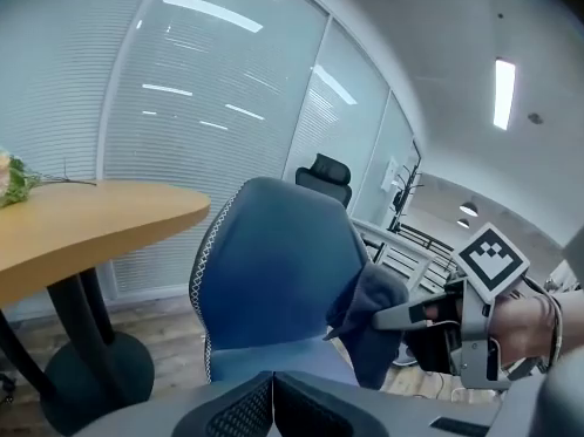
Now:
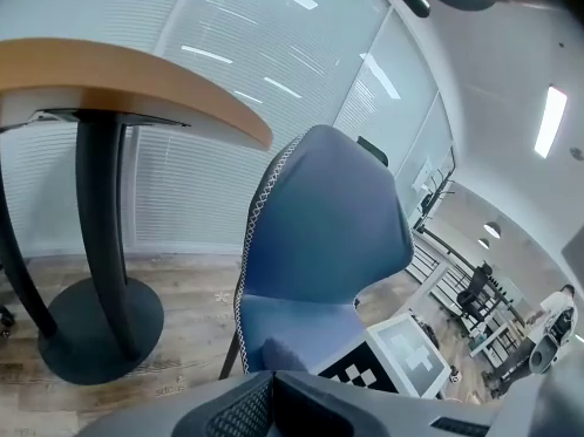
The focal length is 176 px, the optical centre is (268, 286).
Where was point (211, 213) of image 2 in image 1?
[186, 255]
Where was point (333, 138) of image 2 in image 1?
[268, 189]
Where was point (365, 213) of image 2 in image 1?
[315, 251]
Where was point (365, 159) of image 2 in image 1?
[308, 198]
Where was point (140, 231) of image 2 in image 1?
[121, 283]
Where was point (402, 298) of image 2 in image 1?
hidden
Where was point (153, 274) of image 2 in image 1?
[138, 324]
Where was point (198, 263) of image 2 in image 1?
[181, 305]
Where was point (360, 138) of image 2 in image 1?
[318, 156]
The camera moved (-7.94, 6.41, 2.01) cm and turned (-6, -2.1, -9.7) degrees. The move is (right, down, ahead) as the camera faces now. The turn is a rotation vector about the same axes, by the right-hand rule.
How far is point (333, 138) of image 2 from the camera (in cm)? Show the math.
In image 1: (268, 189)
Lens distortion: too large to triangulate
Estimated depth ≈ 26.3 cm
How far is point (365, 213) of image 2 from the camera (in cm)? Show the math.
In image 1: (315, 251)
Lens distortion: too large to triangulate
Estimated depth ≈ 34.3 cm
